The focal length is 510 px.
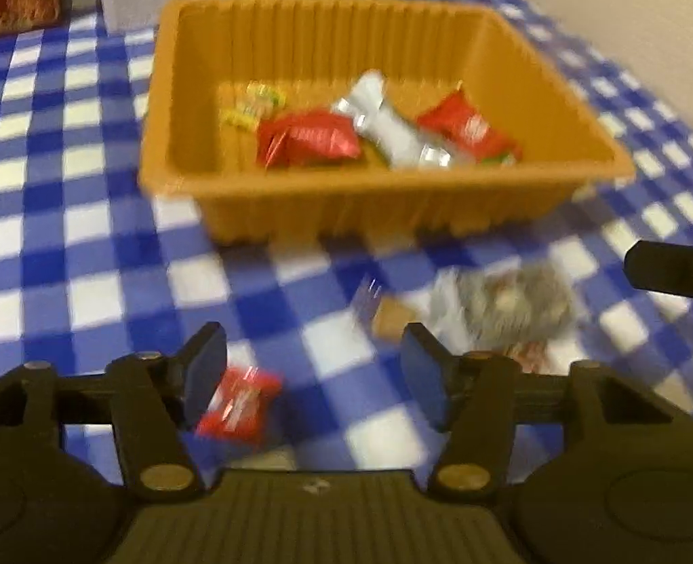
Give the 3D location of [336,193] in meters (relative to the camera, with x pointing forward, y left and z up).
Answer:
(0.239, 0.005, 0.042)

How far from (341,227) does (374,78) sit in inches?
4.93

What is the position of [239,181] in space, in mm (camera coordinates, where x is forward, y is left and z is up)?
(209, 45, 42)

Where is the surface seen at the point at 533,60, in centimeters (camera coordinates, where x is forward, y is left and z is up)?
(32.8, -14.0, 15.7)

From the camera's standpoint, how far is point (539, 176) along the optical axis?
0.244m

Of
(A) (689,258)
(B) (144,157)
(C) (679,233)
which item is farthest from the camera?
(C) (679,233)

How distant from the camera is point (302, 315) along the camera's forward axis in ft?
0.829

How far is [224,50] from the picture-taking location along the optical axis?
13.45 inches

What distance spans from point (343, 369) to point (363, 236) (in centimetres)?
8.5

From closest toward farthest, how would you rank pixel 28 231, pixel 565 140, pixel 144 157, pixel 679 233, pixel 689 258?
pixel 689 258
pixel 144 157
pixel 28 231
pixel 565 140
pixel 679 233

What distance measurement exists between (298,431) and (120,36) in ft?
1.255

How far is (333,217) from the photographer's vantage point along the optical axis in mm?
265

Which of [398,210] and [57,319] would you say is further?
[398,210]

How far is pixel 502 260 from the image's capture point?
29.3 centimetres

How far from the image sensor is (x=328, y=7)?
1.111 feet

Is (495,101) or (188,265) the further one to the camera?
(495,101)

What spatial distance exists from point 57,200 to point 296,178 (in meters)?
0.162

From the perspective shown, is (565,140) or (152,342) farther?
(565,140)

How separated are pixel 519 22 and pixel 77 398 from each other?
60.5 cm

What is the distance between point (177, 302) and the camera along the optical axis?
9.69 inches

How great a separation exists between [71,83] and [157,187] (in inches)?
9.04

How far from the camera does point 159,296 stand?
24.5cm

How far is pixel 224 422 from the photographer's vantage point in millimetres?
199
